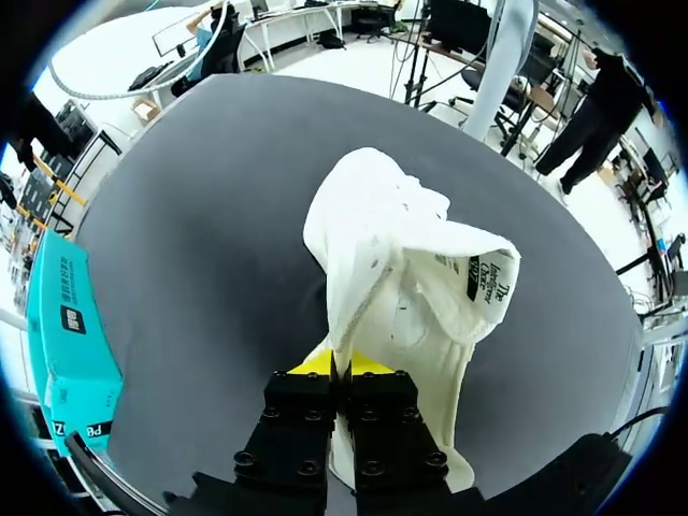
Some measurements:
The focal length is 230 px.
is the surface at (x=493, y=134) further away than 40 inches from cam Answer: yes
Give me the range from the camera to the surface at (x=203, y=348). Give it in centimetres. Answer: I'd estimate 21.5 centimetres.
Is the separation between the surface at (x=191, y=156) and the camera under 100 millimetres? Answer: no
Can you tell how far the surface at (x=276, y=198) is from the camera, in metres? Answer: It's 0.276 metres away.
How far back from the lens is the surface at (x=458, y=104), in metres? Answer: 1.456 metres, roughly.
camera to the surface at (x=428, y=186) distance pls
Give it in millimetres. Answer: 270 millimetres from the camera.
